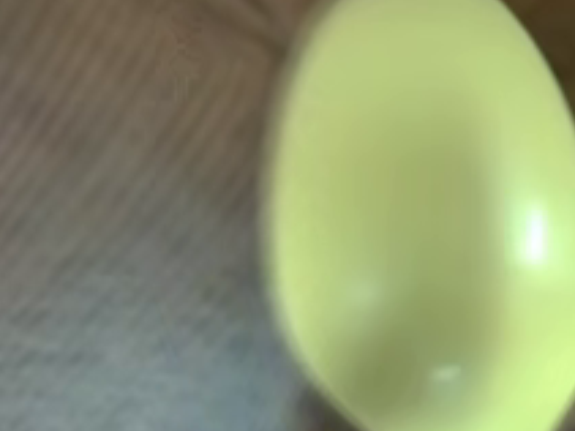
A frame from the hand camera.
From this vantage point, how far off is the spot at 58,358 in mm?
about 112mm
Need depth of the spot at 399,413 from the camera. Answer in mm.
about 93mm
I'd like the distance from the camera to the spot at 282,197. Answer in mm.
about 97mm
